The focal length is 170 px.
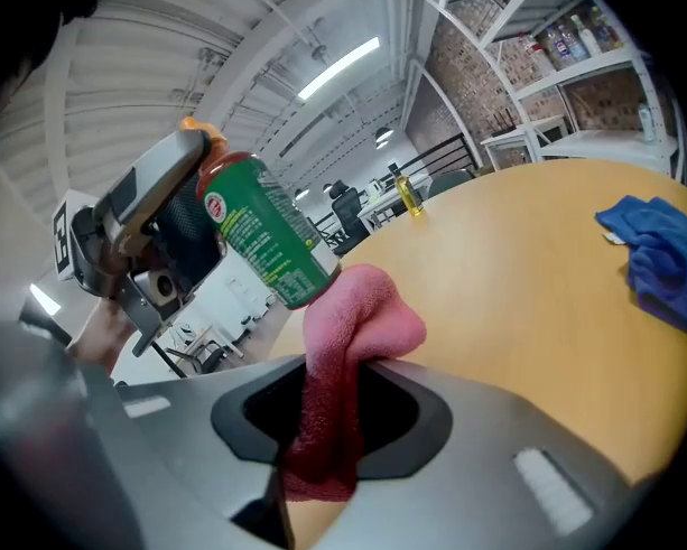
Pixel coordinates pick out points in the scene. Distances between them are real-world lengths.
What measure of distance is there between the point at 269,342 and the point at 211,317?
5.096 ft

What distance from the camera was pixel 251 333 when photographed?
10.548ft

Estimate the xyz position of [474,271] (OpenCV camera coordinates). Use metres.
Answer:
(0.198, -0.004, 0.221)

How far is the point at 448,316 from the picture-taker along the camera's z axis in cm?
19.6

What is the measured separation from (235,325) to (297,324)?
367.2 cm

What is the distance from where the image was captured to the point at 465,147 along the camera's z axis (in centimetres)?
222.7

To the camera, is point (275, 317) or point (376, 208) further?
point (275, 317)

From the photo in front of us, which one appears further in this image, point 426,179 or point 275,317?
point 275,317

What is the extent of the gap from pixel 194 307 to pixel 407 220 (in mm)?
3862

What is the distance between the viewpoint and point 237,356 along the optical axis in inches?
97.76

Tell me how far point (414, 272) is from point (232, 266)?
4545 mm

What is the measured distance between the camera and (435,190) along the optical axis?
78.7 cm

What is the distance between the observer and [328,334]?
0.289 feet

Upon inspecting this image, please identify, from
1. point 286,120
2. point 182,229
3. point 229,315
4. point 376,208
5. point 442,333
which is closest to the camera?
point 182,229

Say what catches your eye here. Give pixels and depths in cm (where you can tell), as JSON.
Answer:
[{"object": "bottle", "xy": [261, 238]}, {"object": "pink cloth", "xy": [343, 359], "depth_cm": 9.1}]

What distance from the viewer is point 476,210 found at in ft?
1.136

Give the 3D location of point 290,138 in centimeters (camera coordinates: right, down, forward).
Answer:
(-101.3, -269.1, 267.2)

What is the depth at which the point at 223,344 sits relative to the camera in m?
2.261
